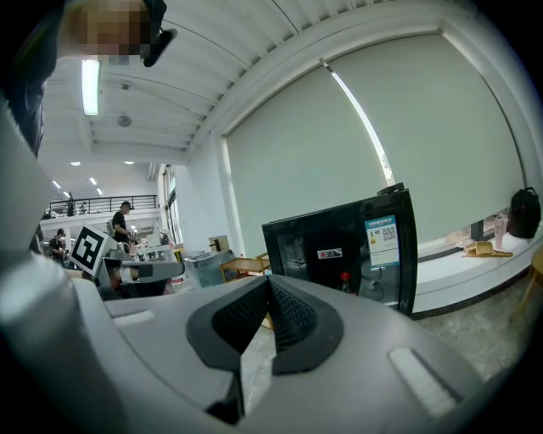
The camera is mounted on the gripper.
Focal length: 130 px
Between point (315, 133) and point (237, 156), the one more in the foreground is point (315, 133).
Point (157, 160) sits 1.87 m from the camera.
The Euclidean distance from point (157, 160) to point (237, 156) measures 1.69 m.
